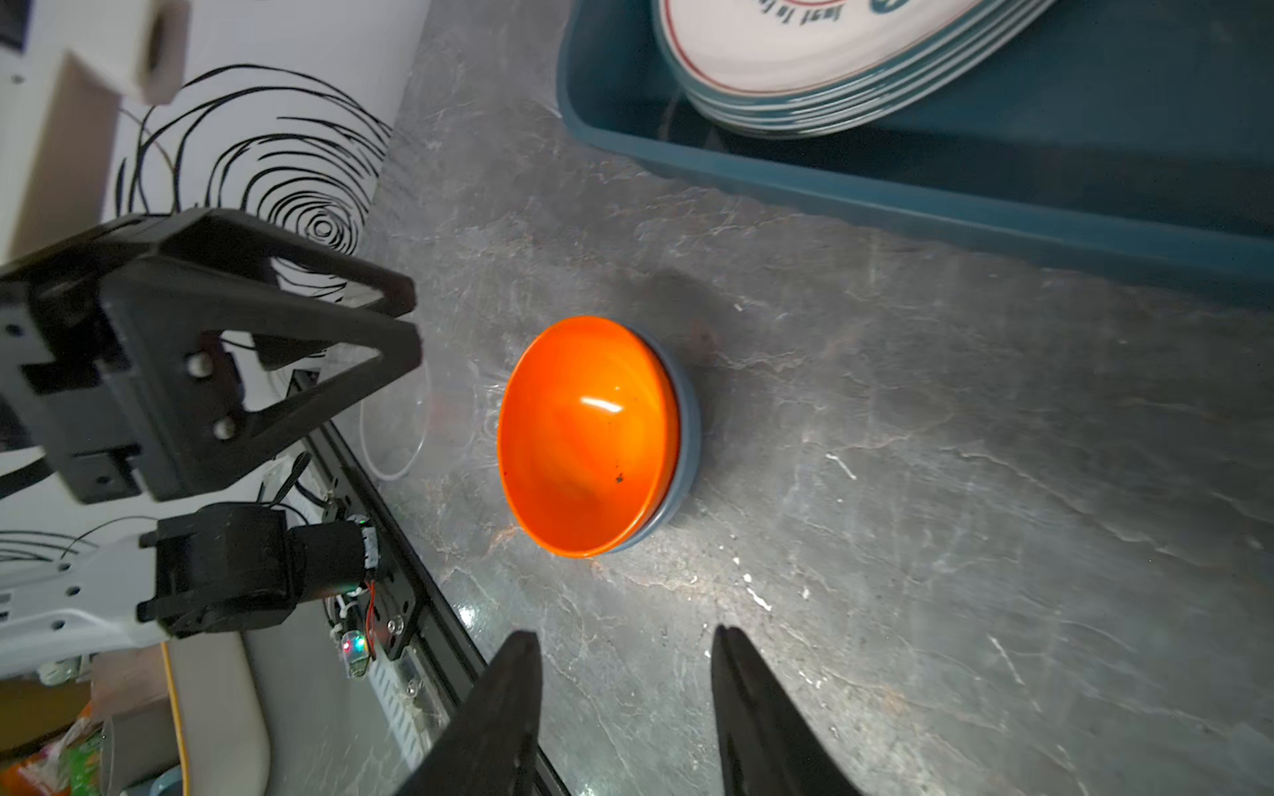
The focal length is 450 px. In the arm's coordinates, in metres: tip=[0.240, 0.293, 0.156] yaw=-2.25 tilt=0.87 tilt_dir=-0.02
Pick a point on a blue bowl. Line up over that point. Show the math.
Blue bowl: pixel (685, 442)
Spot straight below the gripper: (799, 557)
Error right in the picture ≈ -0.038 m
Error up in the picture ≈ 0.050 m
Picture right, in the arm's axes = (cos(yaw), sin(yaw)) = (cos(-2.25), sin(-2.25)) = (-0.628, -0.778)
Picture up, in the arm's axes = (-sin(yaw), cos(yaw)) = (0.778, -0.628)
Move = error right × picture right + error up × picture up = -0.038 × (-0.628, -0.778) + 0.050 × (0.778, -0.628) = (0.063, -0.002) m
Target = tip + move = (0.240, 0.293) + (0.063, -0.002) = (0.303, 0.291) m
Distance to move = √(0.063² + (-0.002)²) = 0.063 m
Lined up to begin with (within 0.02 m)? 0.063 ≥ 0.02, so no
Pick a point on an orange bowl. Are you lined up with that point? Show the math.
Orange bowl: pixel (585, 434)
Spot straight below the gripper: (799, 557)
Error right in the picture ≈ -0.117 m
Error up in the picture ≈ 0.060 m
Picture right, in the arm's axes = (cos(yaw), sin(yaw)) = (cos(-2.25), sin(-2.25)) = (-0.628, -0.778)
Picture up, in the arm's axes = (-sin(yaw), cos(yaw)) = (0.778, -0.628)
Move = error right × picture right + error up × picture up = -0.117 × (-0.628, -0.778) + 0.060 × (0.778, -0.628) = (0.120, 0.053) m
Target = tip + move = (0.240, 0.293) + (0.120, 0.053) = (0.360, 0.346) m
Distance to move = √(0.120² + 0.053²) = 0.131 m
Lined up (within 0.02 m)? 0.131 ≥ 0.02, so no
